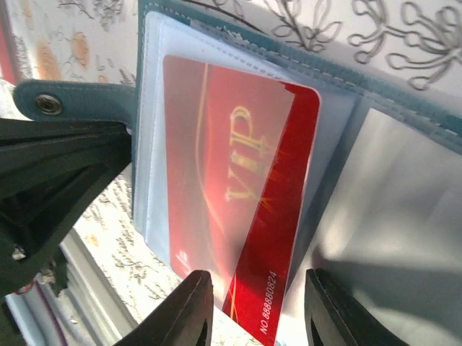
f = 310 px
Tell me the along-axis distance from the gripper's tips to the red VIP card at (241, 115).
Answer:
Still 0.008 metres.
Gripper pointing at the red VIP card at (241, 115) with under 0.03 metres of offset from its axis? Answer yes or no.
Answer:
No.
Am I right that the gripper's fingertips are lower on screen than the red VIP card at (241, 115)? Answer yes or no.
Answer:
Yes.
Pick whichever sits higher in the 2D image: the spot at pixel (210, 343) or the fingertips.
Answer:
The fingertips are higher in the 2D image.
